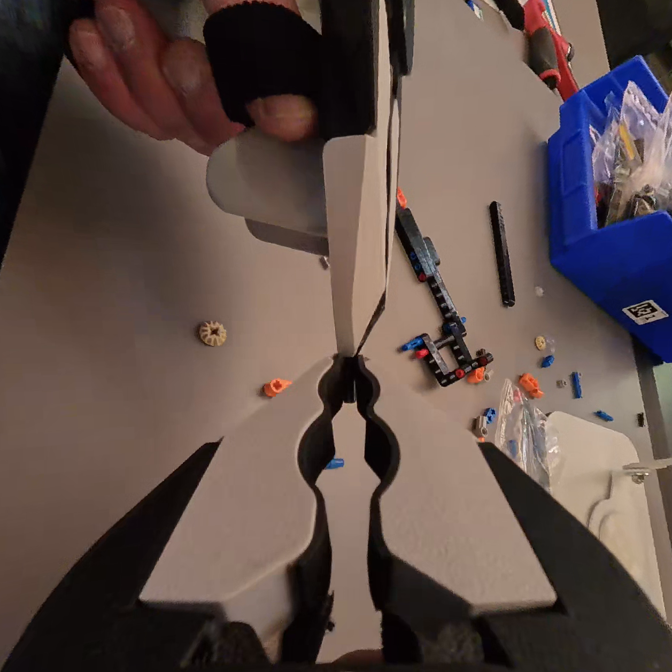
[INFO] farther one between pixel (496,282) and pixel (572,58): pixel (572,58)
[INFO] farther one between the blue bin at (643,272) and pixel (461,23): pixel (461,23)
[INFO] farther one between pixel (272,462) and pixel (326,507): pixel (326,507)
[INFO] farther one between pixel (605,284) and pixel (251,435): pixel (605,284)
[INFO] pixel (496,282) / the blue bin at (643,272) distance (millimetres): 166
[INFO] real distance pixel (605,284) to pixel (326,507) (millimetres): 396
